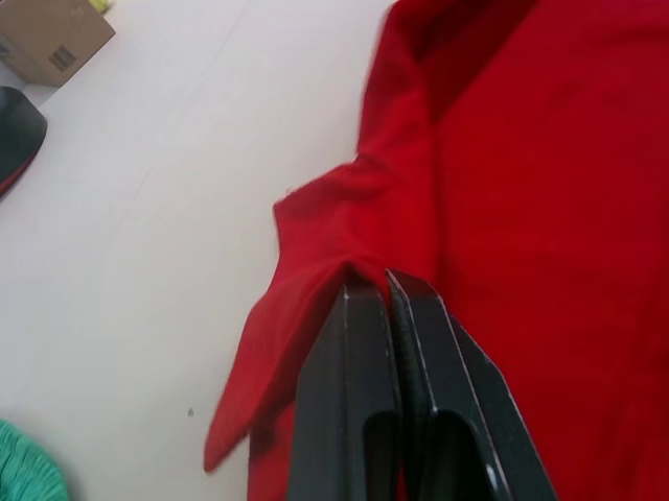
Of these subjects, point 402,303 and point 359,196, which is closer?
point 402,303

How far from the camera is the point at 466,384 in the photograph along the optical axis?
60mm

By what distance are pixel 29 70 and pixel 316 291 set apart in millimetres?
559

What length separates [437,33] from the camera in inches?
8.10

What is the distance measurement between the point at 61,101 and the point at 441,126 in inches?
20.75

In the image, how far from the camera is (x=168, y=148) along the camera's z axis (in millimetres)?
315

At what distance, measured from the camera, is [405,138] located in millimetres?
182

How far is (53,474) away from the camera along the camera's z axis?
181mm

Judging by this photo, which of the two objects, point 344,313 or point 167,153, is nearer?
point 344,313

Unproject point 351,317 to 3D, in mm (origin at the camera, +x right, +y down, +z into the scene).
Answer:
(3, 12, 69)

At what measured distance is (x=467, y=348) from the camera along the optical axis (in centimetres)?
6.6

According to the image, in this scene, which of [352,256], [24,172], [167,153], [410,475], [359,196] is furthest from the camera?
[24,172]

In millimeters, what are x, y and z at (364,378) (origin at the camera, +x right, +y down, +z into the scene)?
(4, 19, 60)

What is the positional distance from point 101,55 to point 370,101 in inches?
20.26

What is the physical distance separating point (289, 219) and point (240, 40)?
27.1 centimetres

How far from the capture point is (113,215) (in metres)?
0.29

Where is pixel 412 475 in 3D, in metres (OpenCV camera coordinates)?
(0.012, 0.035, 0.062)

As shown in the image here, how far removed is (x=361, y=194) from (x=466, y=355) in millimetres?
106

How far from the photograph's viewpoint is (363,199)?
16.2cm

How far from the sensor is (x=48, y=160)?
0.43 metres

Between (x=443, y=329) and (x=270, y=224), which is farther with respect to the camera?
(x=270, y=224)

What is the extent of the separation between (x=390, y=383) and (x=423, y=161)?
0.13 meters

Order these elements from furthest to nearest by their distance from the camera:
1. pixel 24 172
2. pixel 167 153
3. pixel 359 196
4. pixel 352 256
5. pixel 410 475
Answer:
pixel 24 172
pixel 167 153
pixel 359 196
pixel 352 256
pixel 410 475
